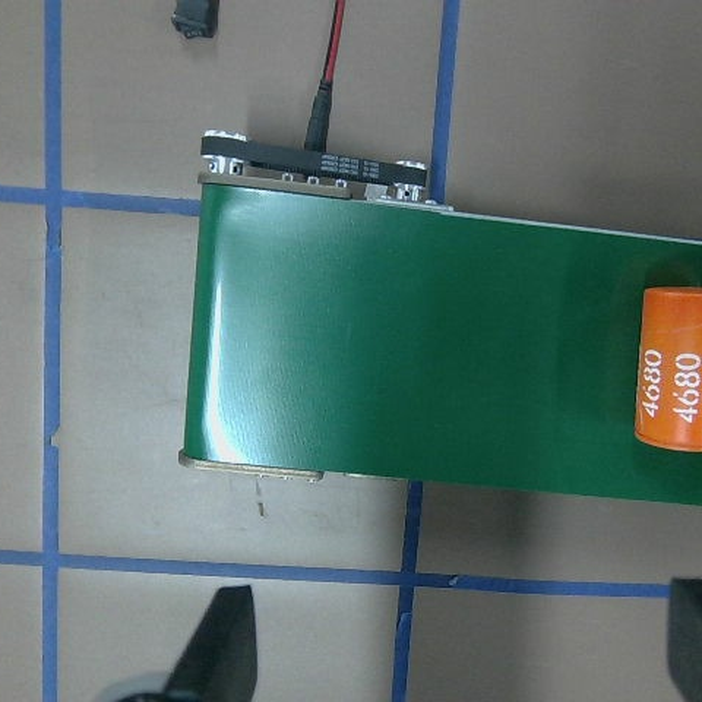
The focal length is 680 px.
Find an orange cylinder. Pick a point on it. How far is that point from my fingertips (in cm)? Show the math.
Where the fingertips would meet: at (455, 596), depth: about 16.0 cm
Orange cylinder: at (689, 322), depth: about 33.5 cm
Forward = object depth - fingertip depth = 33.5 - 16.0 = 17.5 cm
Right of the fingertips: about 12.9 cm
Down from the fingertips: about -7.3 cm
Distance = sqrt(forward^2 + right^2 + down^2) = sqrt(17.5^2 + 12.9^2 + (-7.3)^2) = 22.9 cm
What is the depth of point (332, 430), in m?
0.373
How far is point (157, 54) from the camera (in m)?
0.412
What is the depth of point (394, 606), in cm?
46.9
